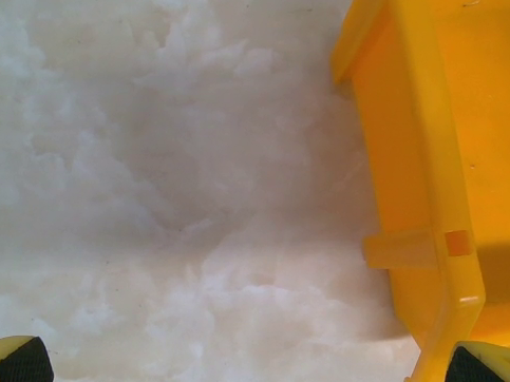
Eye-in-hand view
How far must you still advance to be level with the orange container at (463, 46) in m? 0.155 meters
distance left right from fingers to the orange container in m? right 0.109 meters
Looking through the gripper camera, what's the vertical distance between the gripper's aim line and the orange container in m? up 0.054 meters
